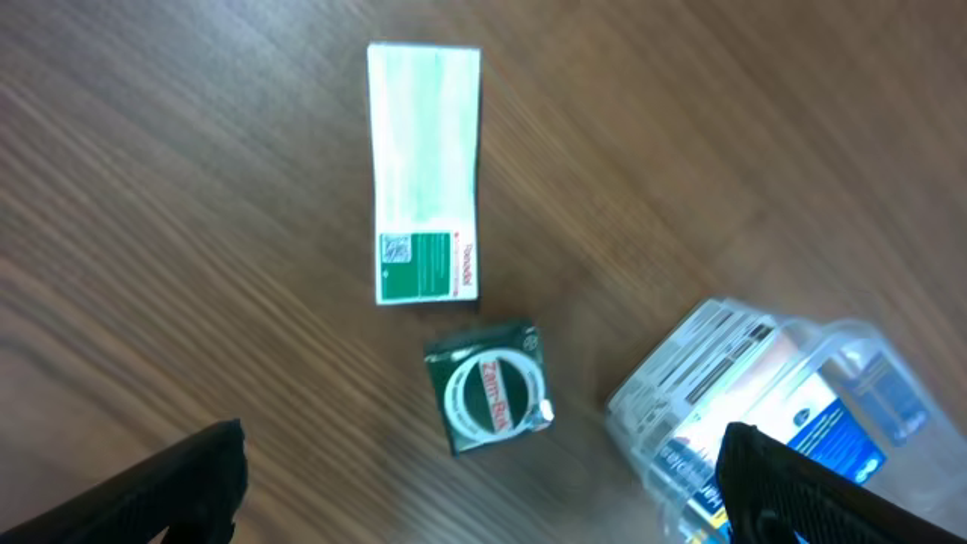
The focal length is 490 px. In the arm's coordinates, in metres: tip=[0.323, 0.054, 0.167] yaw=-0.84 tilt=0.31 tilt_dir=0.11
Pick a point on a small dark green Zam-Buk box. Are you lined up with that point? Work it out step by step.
Small dark green Zam-Buk box: pixel (485, 363)
Going straight down, the gripper lands at: (427, 278)
Error right in the picture ≈ 0.031 m
Error up in the picture ≈ -0.046 m
Picture right, in the arm's axes = (cos(yaw), sin(yaw)) = (cos(-0.84), sin(-0.84)) = (0.667, -0.745)
Picture up, in the arm's axes = (-sin(yaw), cos(yaw)) = (0.745, 0.667)
Move = error right * picture right + error up * picture up = 0.031 * (0.667, -0.745) + (-0.046) * (0.745, 0.667) = (-0.014, -0.054) m
Goal = tip + move = (0.323, 0.054) + (-0.014, -0.054) = (0.309, 0.000) m
Length of the move = sqrt((-0.014)^2 + (-0.054)^2) = 0.056 m
Lined up (within 0.02 m)? 0.056 >= 0.02, so no
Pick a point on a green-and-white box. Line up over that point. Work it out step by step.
Green-and-white box: pixel (425, 77)
Going straight down, the gripper lands at: (427, 278)
Error right in the picture ≈ 0.001 m
Error up in the picture ≈ 0.094 m
Picture right, in the arm's axes = (cos(yaw), sin(yaw)) = (cos(-0.84), sin(-0.84)) = (0.667, -0.745)
Picture up, in the arm's axes = (-sin(yaw), cos(yaw)) = (0.745, 0.667)
Move = error right * picture right + error up * picture up = 0.001 * (0.667, -0.745) + 0.094 * (0.745, 0.667) = (0.071, 0.062) m
Goal = tip + move = (0.323, 0.054) + (0.071, 0.062) = (0.394, 0.116) m
Length of the move = sqrt(0.071^2 + 0.062^2) = 0.094 m
Lined up to begin with (within 0.02 m)? 0.094 >= 0.02, so no
